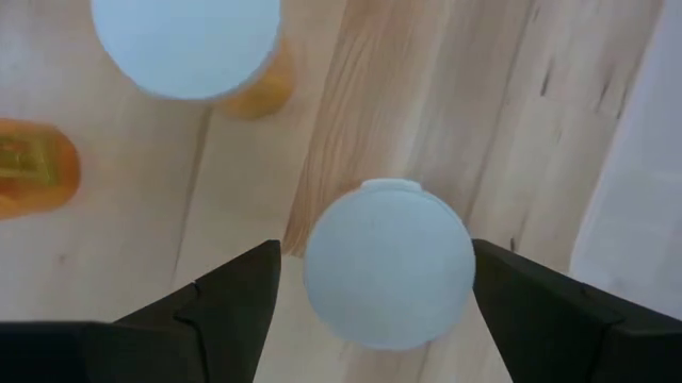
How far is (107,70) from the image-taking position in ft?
0.478

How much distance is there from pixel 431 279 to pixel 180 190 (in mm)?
115

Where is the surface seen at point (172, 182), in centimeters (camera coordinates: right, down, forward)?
(-7.5, -0.5, 15.1)

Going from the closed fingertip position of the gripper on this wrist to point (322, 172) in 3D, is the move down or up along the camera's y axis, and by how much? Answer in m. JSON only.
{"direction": "up", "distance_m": 0.028}

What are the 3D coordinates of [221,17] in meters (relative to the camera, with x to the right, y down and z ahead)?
(-0.029, -0.042, 0.082)

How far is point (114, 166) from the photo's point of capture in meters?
0.149

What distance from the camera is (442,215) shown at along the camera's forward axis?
0.088 metres

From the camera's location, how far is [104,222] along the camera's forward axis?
152mm

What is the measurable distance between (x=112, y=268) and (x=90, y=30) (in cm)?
10.3

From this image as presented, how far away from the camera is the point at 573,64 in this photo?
0.496 feet

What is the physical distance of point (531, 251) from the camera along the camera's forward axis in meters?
0.159

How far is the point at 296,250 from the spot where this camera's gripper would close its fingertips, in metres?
0.056

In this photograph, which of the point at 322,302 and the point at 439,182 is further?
the point at 439,182

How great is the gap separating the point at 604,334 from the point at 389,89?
0.387 feet

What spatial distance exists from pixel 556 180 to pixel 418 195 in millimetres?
104

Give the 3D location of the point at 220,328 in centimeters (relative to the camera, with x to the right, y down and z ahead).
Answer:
(-2.3, 2.6, 6.6)

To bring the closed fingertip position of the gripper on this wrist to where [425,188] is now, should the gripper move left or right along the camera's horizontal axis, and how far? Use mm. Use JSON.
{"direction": "right", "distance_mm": 27}

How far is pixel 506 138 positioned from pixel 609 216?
0.201 ft

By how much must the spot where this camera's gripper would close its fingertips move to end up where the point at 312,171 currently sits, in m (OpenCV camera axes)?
(-0.024, -0.028, 0.043)

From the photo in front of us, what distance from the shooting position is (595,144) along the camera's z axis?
0.155m

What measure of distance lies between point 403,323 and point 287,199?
0.082 meters

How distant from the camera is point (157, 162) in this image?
0.150 meters

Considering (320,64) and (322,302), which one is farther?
(320,64)

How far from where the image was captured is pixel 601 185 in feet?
0.514

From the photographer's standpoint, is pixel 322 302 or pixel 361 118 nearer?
pixel 322 302
